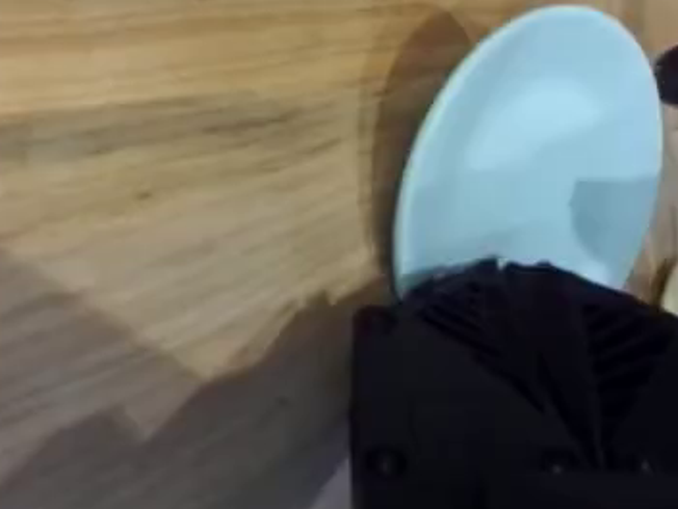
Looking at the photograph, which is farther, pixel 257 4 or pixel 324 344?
pixel 324 344

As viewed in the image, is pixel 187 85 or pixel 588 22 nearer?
pixel 187 85

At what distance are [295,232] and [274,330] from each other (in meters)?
0.02

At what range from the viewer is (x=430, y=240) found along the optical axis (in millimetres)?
189

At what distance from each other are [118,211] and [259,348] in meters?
0.04

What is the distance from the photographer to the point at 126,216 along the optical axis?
124mm

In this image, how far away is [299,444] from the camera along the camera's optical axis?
16.3cm

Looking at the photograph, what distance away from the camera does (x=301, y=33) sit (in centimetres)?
15.8

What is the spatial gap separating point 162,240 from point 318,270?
0.05 metres

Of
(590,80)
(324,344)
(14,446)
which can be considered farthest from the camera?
(590,80)

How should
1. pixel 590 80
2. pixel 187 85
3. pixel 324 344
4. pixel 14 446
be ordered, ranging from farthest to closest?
pixel 590 80
pixel 324 344
pixel 187 85
pixel 14 446

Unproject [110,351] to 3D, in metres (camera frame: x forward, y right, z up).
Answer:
(0.122, -0.040, -0.017)

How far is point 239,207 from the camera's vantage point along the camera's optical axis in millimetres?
145

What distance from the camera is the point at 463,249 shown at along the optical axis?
192 mm

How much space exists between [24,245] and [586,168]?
0.519ft

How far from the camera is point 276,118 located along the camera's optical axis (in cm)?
15.3

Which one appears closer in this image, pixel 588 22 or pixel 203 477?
pixel 203 477

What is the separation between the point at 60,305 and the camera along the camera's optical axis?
0.12 metres

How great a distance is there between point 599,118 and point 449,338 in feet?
0.30

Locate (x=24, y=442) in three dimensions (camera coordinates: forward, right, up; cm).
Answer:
(11.1, -4.9, -2.9)

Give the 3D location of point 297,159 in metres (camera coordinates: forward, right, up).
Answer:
(0.158, -0.009, 0.022)

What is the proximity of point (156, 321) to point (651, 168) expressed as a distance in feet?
0.52

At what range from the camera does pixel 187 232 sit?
135 mm
